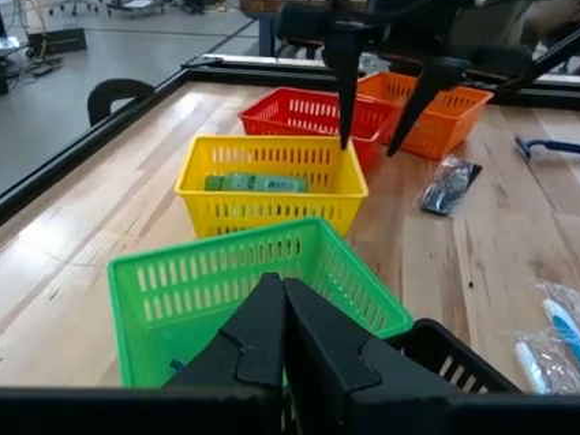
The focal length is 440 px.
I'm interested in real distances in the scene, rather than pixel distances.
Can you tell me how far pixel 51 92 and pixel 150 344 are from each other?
4102 millimetres

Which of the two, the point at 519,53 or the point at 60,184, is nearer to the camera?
the point at 519,53

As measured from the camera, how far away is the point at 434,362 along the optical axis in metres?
0.26

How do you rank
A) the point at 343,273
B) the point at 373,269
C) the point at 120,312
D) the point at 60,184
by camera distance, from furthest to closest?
the point at 60,184 → the point at 373,269 → the point at 343,273 → the point at 120,312

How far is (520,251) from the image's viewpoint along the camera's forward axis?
426 mm

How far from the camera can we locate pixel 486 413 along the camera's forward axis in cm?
3.6

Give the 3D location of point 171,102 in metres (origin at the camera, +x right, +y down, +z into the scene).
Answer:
(-0.210, -0.201, 0.764)

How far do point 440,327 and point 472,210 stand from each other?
268 millimetres

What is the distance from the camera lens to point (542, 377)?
303 millimetres

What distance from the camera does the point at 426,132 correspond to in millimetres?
583

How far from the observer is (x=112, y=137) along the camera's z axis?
0.63 m

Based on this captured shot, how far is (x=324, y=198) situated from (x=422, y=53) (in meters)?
0.13

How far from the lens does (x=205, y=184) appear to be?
480mm

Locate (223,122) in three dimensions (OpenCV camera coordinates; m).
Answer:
(-0.108, -0.151, 0.698)

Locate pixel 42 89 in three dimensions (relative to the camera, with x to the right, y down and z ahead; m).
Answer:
(-2.182, -1.137, 3.697)

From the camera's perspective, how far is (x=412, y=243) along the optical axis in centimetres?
43.4

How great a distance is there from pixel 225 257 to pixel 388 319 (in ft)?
0.42

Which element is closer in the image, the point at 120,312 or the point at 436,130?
the point at 120,312

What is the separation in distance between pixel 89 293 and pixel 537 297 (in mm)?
363

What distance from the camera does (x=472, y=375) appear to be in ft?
0.79

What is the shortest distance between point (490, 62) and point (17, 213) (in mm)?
471

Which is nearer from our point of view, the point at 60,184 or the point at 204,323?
the point at 204,323

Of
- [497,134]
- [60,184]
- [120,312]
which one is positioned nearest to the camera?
[120,312]
